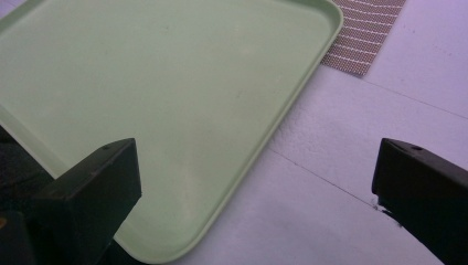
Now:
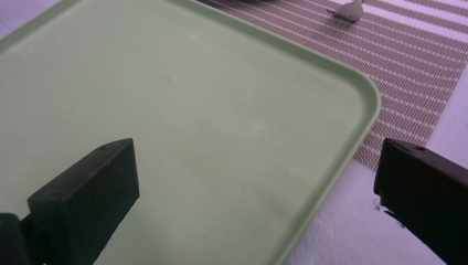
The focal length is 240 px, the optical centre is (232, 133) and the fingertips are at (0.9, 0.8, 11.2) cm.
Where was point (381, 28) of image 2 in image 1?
out of view
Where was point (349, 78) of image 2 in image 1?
[318, 7]
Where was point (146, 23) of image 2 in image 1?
out of view
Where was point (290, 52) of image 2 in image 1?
out of view
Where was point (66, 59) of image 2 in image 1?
[73, 22]
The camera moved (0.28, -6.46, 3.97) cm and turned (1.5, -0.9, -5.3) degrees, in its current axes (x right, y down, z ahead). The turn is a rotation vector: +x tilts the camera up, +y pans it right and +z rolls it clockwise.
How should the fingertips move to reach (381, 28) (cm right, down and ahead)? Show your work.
Same point in image 1: out of view, so can't triangulate
Estimated depth ~ 22.7 cm
Right of the camera = (x - centre x) * depth / focal length = (381 - 232) * 22.7 / 240 = 14.1 cm
Down from the camera = (y - centre y) * depth / focal length = (28 - 133) * 22.7 / 240 = -9.9 cm
From the fingertips = (right, down, depth) - fingertips = (14.1, -9.9, 22.7) - (0.9, 0.8, 11.2) = (13.2, -10.7, 11.5) cm
If I closed now, would that point be between the fingertips? no
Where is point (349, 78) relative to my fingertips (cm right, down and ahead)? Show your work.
Same point in image 1: (318, 7)
Lens distortion: small
With the camera's turn undone = (318, 7) rotated by (-1.5, 0.9, 5.3) degrees = (332, 23)
Shift in y = 23 - 78 = -55 px
Pixels from centre = 23 - 133 = -110 px
Depth = (focal length * move down - pixels from centre * move ahead) / shift = (240 * (-6.46) - (-110) * 3.97) / (-55) = (-1550.4 - (-436.7)) / (-55) = -1113.7 / (-55) = 20.2 cm
Right of the camera = (x - centre x) * depth / focal length = (349 - 232) * 20.2 / 240 = 9.8 cm
Down from the camera = (y - centre y) * depth / focal length = (78 - 133) * 20.2 / 240 = -4.6 cm
From the fingertips = (right, down, depth) - fingertips = (9.8, -4.6, 20.2) - (0.9, 0.8, 11.2) = (8.9, -5.4, 9.0) cm
If I closed now, would that point be between the fingertips? no
